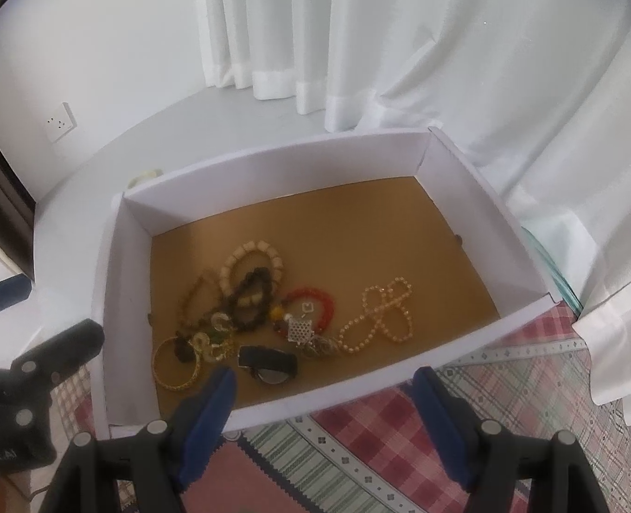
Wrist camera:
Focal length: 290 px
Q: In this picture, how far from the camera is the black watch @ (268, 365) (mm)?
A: 240
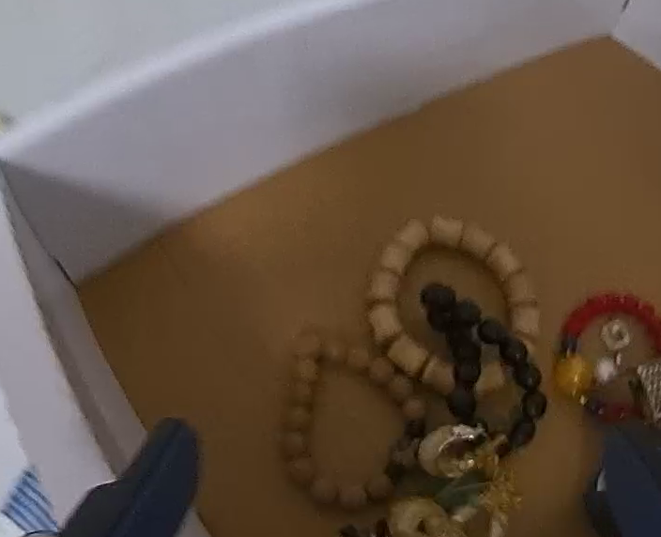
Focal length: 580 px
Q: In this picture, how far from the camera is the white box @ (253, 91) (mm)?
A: 267
